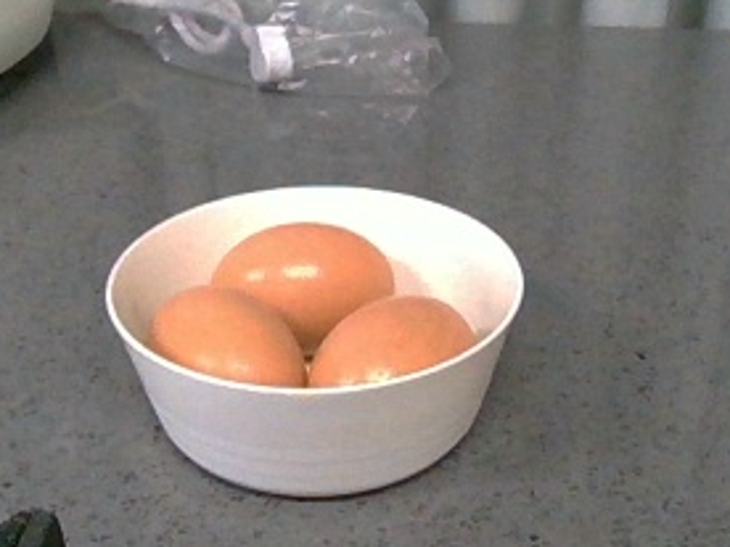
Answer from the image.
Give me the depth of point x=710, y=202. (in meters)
0.464 m

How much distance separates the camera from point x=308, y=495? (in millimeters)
287 mm

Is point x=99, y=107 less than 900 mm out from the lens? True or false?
true

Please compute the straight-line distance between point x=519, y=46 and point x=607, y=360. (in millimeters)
361 mm

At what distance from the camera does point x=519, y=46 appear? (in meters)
0.668 m

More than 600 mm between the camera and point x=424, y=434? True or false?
false

